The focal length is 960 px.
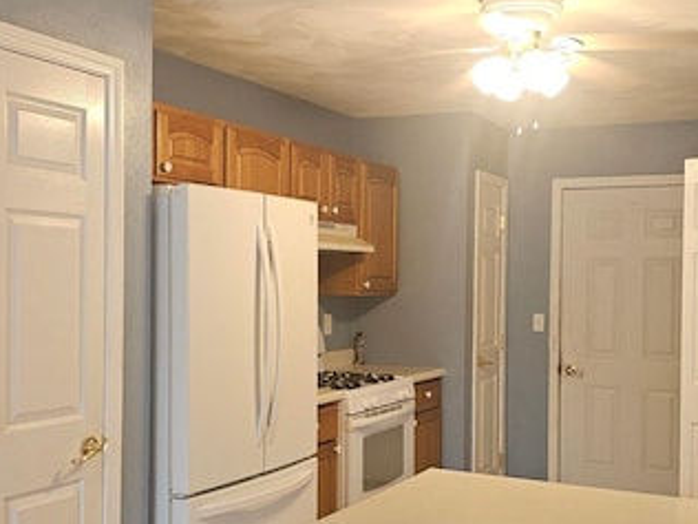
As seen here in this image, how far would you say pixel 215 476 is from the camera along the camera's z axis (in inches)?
128

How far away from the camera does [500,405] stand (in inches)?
235

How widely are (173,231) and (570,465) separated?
370cm

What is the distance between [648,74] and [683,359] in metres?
1.34

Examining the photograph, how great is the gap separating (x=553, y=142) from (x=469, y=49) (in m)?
2.18

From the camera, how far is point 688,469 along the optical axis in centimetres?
437

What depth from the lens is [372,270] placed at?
531 cm

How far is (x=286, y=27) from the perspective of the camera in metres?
3.73

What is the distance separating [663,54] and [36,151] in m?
2.64

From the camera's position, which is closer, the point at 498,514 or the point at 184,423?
the point at 498,514

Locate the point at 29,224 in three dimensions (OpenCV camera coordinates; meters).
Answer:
(-0.86, -0.10, 2.64)

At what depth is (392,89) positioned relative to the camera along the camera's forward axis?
4.89 metres

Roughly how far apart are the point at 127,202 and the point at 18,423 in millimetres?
758

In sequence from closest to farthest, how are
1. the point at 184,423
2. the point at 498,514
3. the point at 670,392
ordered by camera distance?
the point at 498,514 < the point at 184,423 < the point at 670,392

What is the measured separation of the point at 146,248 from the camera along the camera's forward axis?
122 inches

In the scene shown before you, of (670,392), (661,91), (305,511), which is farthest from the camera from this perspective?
(670,392)

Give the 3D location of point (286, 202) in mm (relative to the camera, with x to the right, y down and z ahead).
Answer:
(-233, -222, 3623)

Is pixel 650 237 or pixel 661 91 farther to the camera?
pixel 650 237

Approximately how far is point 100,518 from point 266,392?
2.66 ft

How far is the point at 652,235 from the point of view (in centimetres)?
578

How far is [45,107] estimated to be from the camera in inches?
106

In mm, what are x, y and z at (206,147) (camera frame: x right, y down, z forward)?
(-545, -441, 3748)

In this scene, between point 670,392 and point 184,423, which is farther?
point 670,392
